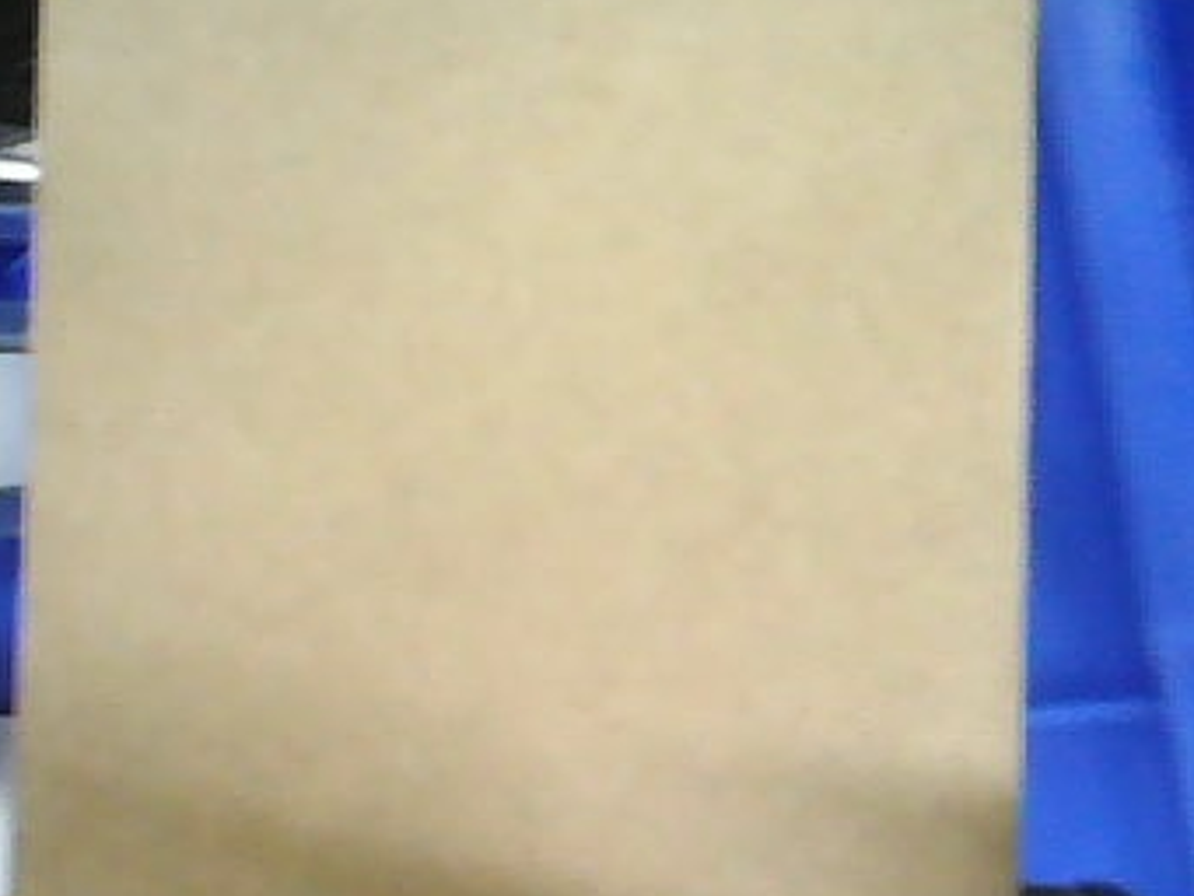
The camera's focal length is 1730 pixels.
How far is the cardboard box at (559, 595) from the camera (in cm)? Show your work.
Physical size ≈ 5.1 cm
Endpoints: (28, 585), (1022, 604)
Apparent size = sqrt((1022 - 28)^2 + (604 - 585)^2) = 994 px
Distance from the camera = focal length * physical size / apparent size = 1730 * 5.1 / 994 = 8.9 cm
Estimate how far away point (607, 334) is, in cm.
8.7
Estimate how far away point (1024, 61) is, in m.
0.087
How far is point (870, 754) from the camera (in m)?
0.087
